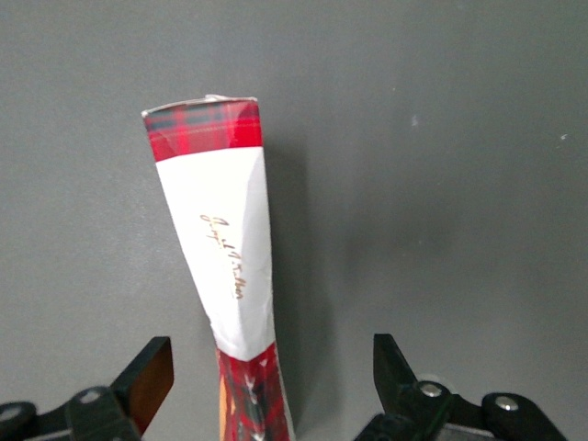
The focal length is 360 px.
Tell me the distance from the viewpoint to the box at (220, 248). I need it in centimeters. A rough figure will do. 13 cm
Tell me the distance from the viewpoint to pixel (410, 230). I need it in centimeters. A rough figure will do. 25 cm
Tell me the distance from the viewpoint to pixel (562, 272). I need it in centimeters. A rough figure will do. 27 cm
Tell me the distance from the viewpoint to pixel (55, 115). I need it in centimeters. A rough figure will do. 21 cm
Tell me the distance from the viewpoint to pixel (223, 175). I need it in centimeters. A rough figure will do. 13 cm
